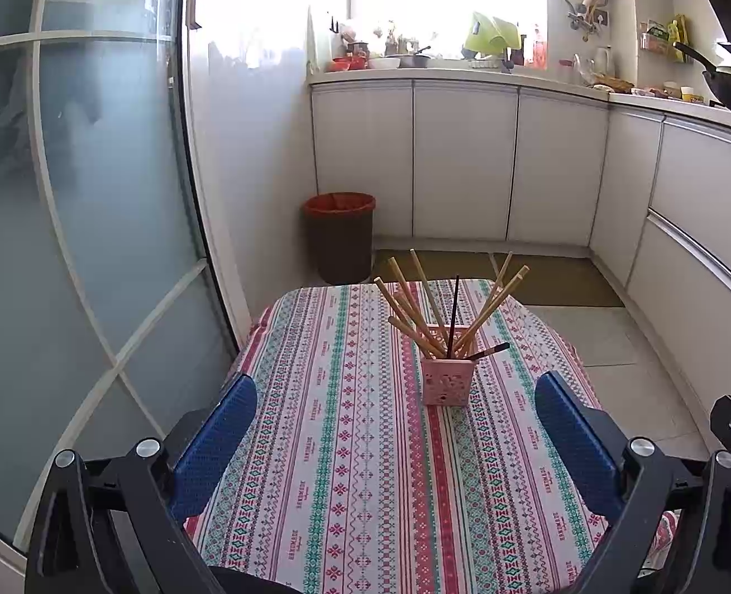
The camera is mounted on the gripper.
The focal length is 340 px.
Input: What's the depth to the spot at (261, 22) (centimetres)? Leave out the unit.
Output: 68.3
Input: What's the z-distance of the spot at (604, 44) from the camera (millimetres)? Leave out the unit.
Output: 1114
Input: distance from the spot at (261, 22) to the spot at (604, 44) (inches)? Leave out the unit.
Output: 67.6
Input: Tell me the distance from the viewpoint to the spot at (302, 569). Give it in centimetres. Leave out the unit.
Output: 28.9
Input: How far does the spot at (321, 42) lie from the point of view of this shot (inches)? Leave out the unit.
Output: 44.1
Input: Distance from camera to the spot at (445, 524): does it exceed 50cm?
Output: no
